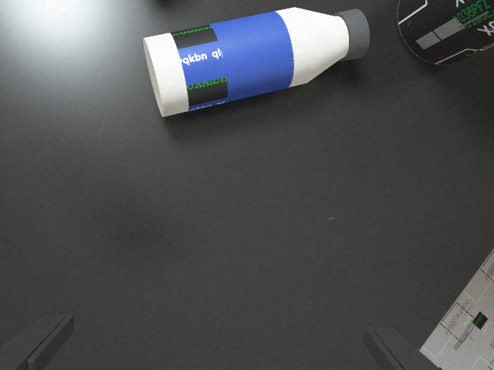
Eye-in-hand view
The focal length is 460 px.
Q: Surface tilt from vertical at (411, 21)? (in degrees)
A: Approximately 0 degrees.
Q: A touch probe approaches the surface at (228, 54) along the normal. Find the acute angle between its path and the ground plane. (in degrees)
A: Approximately 86 degrees.
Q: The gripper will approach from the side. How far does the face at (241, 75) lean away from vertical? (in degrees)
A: Approximately 53 degrees.
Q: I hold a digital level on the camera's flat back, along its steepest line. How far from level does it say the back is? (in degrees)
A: Approximately 13 degrees.
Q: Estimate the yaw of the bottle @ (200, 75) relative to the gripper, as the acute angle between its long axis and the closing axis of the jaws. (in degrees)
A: Approximately 18 degrees.
